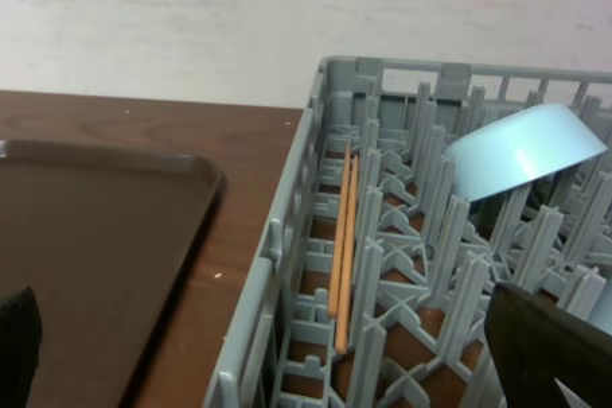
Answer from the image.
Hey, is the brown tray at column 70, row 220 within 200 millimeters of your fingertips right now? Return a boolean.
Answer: False
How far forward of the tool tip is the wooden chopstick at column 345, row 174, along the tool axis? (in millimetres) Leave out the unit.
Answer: 307
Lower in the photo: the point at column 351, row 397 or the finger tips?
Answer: The point at column 351, row 397
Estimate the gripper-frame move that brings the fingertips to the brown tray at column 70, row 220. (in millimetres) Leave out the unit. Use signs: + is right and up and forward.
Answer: (-179, -140, 266)
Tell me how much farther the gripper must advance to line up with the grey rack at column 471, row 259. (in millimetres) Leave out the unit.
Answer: 115
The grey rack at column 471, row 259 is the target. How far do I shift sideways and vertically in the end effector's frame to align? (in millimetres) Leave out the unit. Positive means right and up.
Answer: (107, -68)
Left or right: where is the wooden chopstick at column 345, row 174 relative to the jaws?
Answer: right
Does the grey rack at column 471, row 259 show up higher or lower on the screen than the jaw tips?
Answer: Higher
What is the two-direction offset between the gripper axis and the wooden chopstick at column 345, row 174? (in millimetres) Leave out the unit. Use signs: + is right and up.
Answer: (75, -113)
